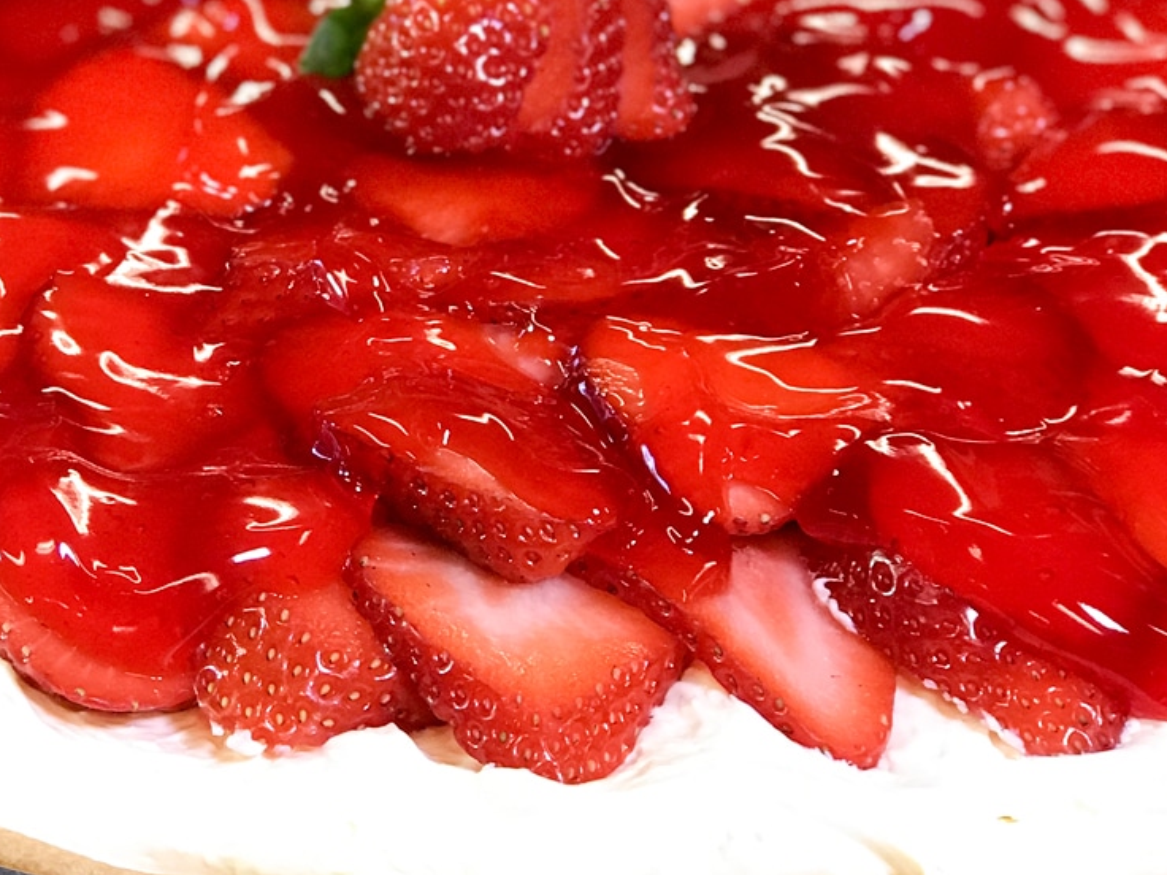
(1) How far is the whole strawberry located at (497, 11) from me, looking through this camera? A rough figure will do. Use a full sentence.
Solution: Looking through the camera, the whole strawberry located at (497, 11) is about 11 inches away.
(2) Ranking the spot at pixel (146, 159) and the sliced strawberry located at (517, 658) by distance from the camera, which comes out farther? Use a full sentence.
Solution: Looking at the spot at pixel (146, 159) and the sliced strawberry located at (517, 658), the one further back is the spot at pixel (146, 159).
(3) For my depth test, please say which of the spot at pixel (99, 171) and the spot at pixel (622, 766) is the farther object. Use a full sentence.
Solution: As for the spot at pixel (99, 171) and the spot at pixel (622, 766), the farther away is the spot at pixel (99, 171).
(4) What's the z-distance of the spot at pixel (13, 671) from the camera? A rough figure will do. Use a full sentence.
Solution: The range from the camera to the spot at pixel (13, 671) is 10 inches.
